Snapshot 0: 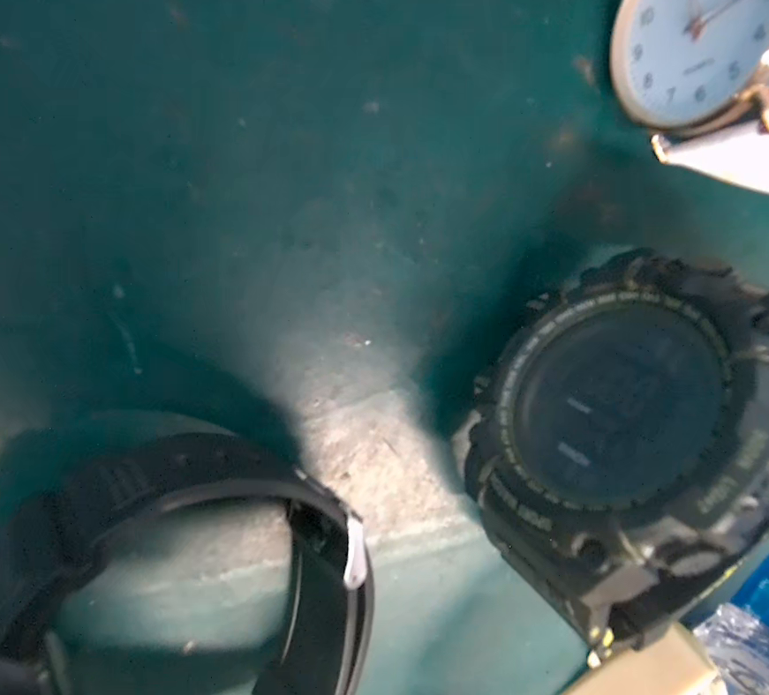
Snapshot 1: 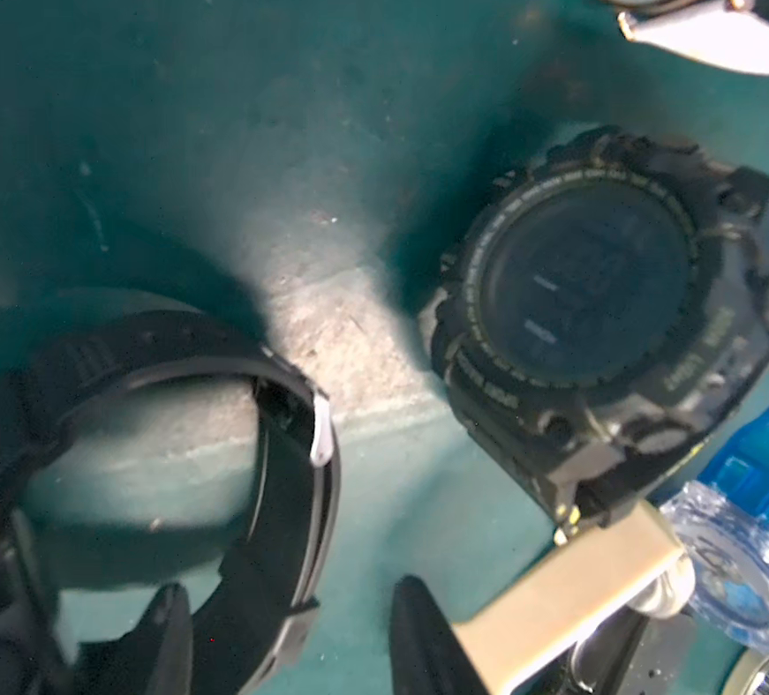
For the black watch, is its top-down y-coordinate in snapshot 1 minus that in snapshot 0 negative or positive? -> Negative.
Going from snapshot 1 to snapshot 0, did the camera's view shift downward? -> No.
